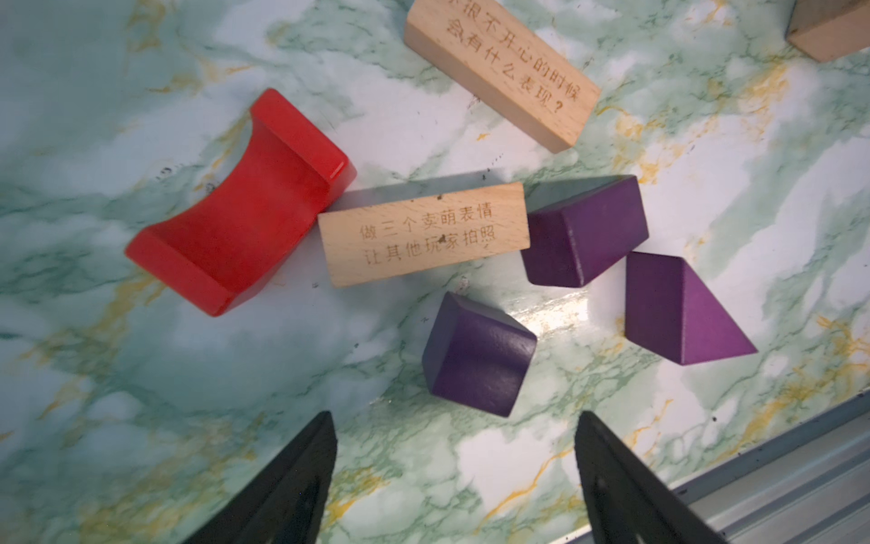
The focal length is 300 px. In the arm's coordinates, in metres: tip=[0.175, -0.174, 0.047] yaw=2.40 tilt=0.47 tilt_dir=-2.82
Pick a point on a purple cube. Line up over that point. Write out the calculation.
Purple cube: pixel (474, 352)
Spot straight below the gripper: (439, 401)
Gap right in the picture ~ 0.013 m
Gap up in the picture ~ 0.016 m
Picture right, in the arm's axes = (cos(yaw), sin(yaw)) = (cos(2.40), sin(2.40)) = (-0.737, 0.675)
Picture up, in the arm's axes = (-sin(yaw), cos(yaw)) = (-0.675, -0.737)
Move = gap right * picture right + gap up * picture up = 0.013 * (-0.737, 0.675) + 0.016 * (-0.675, -0.737) = (-0.020, -0.003) m
Goal = tip + move = (0.175, -0.174) + (-0.020, -0.003) = (0.155, -0.177) m
Distance to move = sqrt((-0.020)**2 + (-0.003)**2) = 0.02022 m
Lined up before moving (within 0.02 m)? 0.02022 >= 0.02, so no
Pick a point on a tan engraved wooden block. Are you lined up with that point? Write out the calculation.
Tan engraved wooden block: pixel (424, 232)
Spot straight below the gripper: (439, 401)
Gap right in the picture ~ -0.003 m
Gap up in the picture ~ 0.057 m
Picture right, in the arm's axes = (cos(yaw), sin(yaw)) = (cos(2.40), sin(2.40)) = (-0.737, 0.675)
Picture up, in the arm's axes = (-sin(yaw), cos(yaw)) = (-0.675, -0.737)
Move = gap right * picture right + gap up * picture up = -0.003 * (-0.737, 0.675) + 0.057 * (-0.675, -0.737) = (-0.036, -0.044) m
Goal = tip + move = (0.175, -0.174) + (-0.036, -0.044) = (0.139, -0.218) m
Distance to move = sqrt((-0.036)**2 + (-0.044)**2) = 0.057 m
Lined up (within 0.02 m)? 0.057 >= 0.02, so no
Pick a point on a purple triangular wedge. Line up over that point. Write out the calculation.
Purple triangular wedge: pixel (683, 311)
Spot straight below the gripper: (439, 401)
Gap right in the picture ~ 0.098 m
Gap up in the picture ~ 0.026 m
Picture right, in the arm's axes = (cos(yaw), sin(yaw)) = (cos(2.40), sin(2.40)) = (-0.737, 0.675)
Picture up, in the arm's axes = (-sin(yaw), cos(yaw)) = (-0.675, -0.737)
Move = gap right * picture right + gap up * picture up = 0.098 * (-0.737, 0.675) + 0.026 * (-0.675, -0.737) = (-0.090, 0.047) m
Goal = tip + move = (0.175, -0.174) + (-0.090, 0.047) = (0.085, -0.127) m
Distance to move = sqrt((-0.090)**2 + 0.047**2) = 0.102 m
Lined up before moving (within 0.02 m)? 0.102 >= 0.02, so no
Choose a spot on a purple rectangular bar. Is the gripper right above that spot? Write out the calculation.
Purple rectangular bar: pixel (583, 230)
Spot straight below the gripper: (439, 401)
Gap right in the picture ~ 0.058 m
Gap up in the picture ~ 0.057 m
Picture right, in the arm's axes = (cos(yaw), sin(yaw)) = (cos(2.40), sin(2.40)) = (-0.737, 0.675)
Picture up, in the arm's axes = (-sin(yaw), cos(yaw)) = (-0.675, -0.737)
Move = gap right * picture right + gap up * picture up = 0.058 * (-0.737, 0.675) + 0.057 * (-0.675, -0.737) = (-0.081, -0.003) m
Goal = tip + move = (0.175, -0.174) + (-0.081, -0.003) = (0.094, -0.177) m
Distance to move = sqrt((-0.081)**2 + (-0.003)**2) = 0.081 m
Lined up (within 0.02 m)? 0.081 >= 0.02, so no
